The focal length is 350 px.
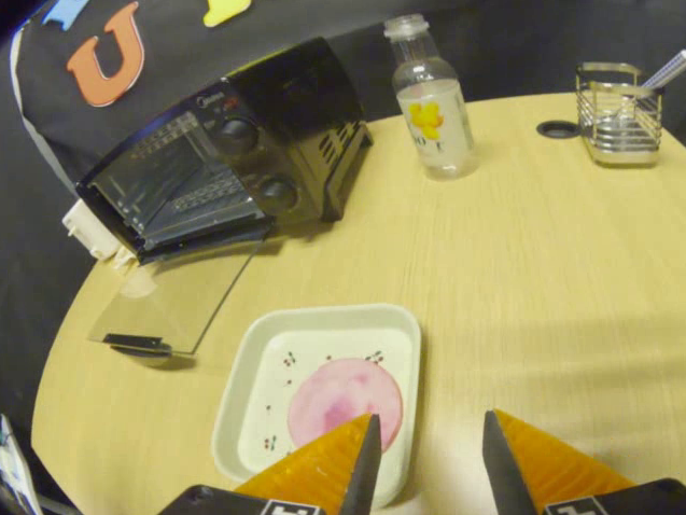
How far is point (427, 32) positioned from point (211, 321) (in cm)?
36.9

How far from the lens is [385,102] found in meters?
0.60

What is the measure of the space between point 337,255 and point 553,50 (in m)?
0.56

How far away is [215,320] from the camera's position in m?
0.33

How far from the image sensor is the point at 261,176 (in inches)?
11.87

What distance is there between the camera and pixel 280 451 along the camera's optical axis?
0.19 m

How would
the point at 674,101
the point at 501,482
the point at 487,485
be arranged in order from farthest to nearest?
the point at 674,101 > the point at 487,485 > the point at 501,482

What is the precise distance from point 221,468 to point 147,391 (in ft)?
0.60

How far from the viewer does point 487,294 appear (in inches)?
8.54

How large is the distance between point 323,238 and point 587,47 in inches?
23.27

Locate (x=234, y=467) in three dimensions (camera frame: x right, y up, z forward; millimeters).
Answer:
(-82, -151, 183)

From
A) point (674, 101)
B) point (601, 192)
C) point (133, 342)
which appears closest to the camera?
point (601, 192)

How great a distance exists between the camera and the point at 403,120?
514mm

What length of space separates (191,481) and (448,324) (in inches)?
9.81

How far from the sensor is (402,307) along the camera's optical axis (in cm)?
21.7

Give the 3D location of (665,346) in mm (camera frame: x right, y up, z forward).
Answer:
(184, -56, 129)

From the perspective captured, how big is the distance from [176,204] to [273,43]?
39.6 cm

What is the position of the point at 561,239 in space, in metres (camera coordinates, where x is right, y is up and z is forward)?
(0.161, 0.018, 0.222)

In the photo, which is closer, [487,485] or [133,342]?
[487,485]

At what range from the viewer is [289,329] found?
0.870ft

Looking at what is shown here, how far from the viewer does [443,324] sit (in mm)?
215

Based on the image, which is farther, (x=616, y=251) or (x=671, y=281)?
(x=616, y=251)
